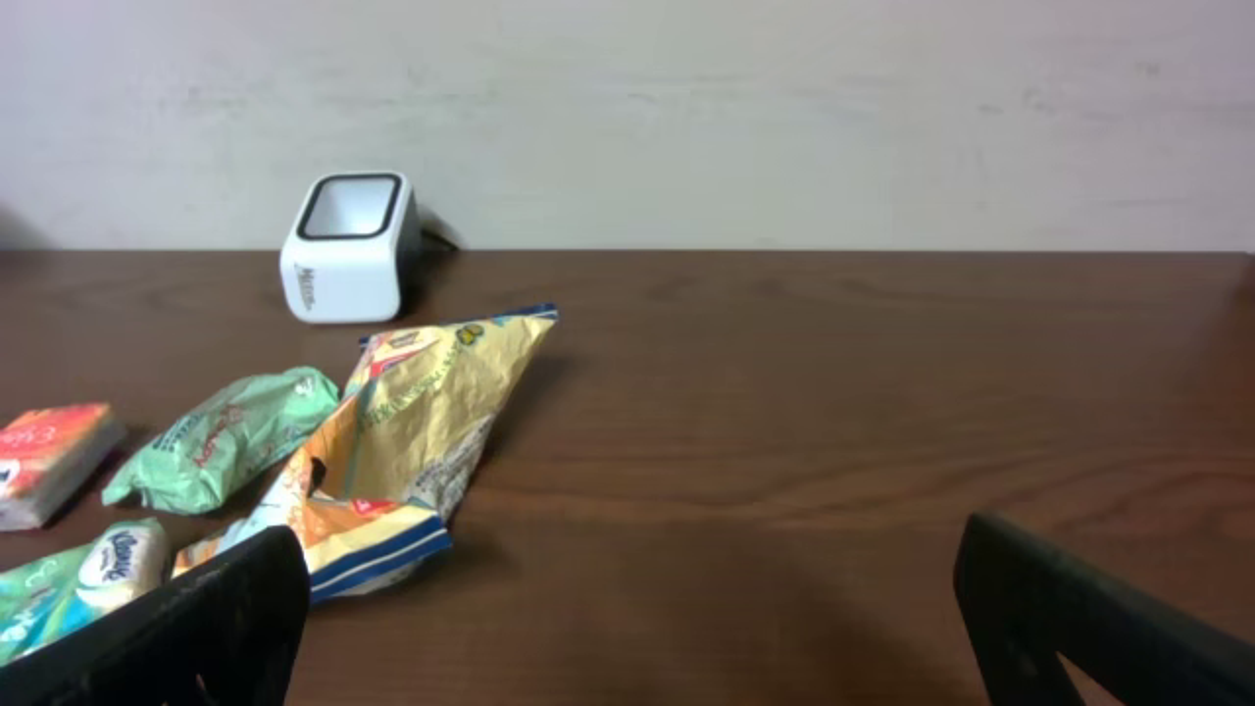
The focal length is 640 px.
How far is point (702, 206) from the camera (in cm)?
59.3
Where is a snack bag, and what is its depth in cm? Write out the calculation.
Position in the image: (246, 428)
Endpoints: (194, 411), (247, 481)
Apparent span = sqrt((247 - 194)^2 + (481 - 411)^2) = 88 px
Real span: about 4.7 cm
Distance from the camera = focal length * real span / apparent span = 640 * 4.7 / 88 = 34.2 cm
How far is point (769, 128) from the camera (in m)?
0.55
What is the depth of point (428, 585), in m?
0.29
